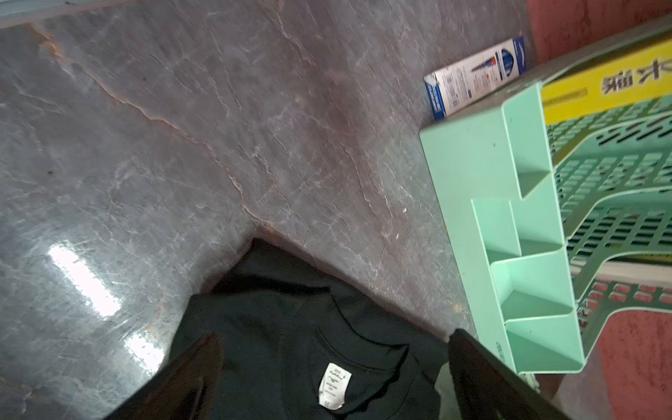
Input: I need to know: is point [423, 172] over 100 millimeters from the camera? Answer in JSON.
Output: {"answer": true}
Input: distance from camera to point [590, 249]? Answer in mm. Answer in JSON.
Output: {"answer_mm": 341}
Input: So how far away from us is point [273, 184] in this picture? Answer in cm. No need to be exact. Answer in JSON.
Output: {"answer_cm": 20}
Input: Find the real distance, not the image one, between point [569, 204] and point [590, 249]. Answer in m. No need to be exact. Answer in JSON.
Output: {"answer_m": 0.09}
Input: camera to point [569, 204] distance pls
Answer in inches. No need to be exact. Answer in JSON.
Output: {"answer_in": 12}
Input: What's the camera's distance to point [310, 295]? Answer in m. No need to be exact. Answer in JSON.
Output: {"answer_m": 0.21}
